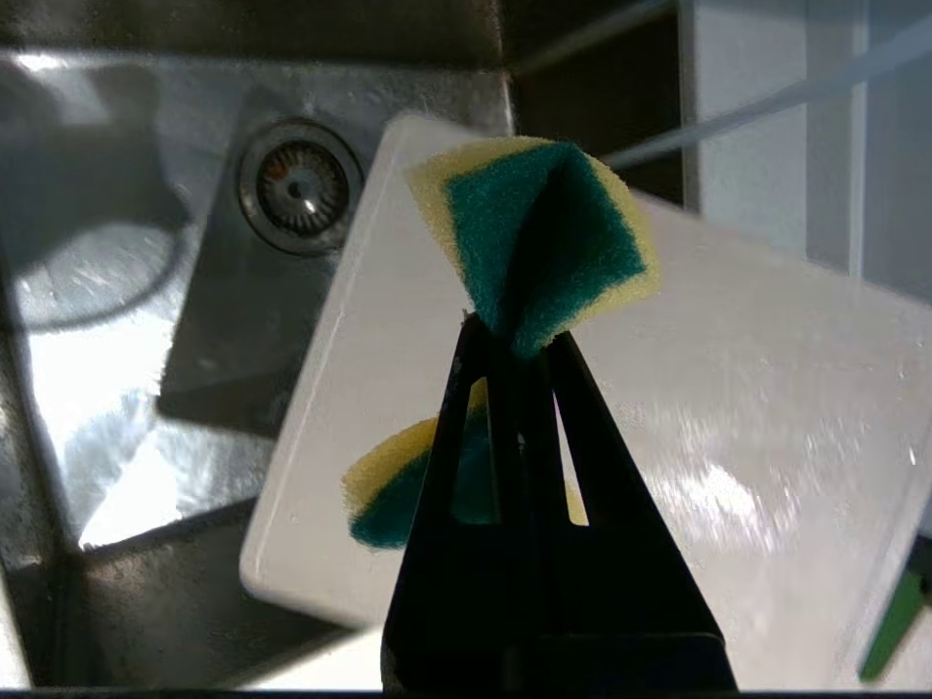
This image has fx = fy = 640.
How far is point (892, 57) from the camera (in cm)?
54.3
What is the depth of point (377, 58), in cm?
56.4
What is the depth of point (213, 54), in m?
0.498
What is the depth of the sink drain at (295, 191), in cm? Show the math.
True span ≈ 11.4 cm
Opposite edges: (278, 248), (317, 125)
Span in the image = √((317 - 278)² + (248 - 125)²) = 129 px
Distance = focal length × true span / span in the image = 640 × 11.4 / 129 = 56.6 cm
